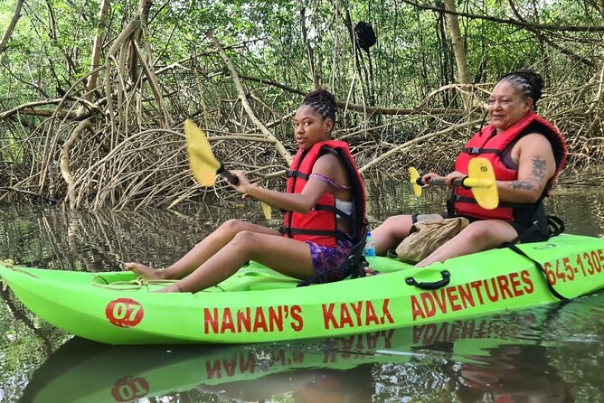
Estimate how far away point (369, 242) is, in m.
3.060
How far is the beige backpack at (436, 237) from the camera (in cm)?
286.7
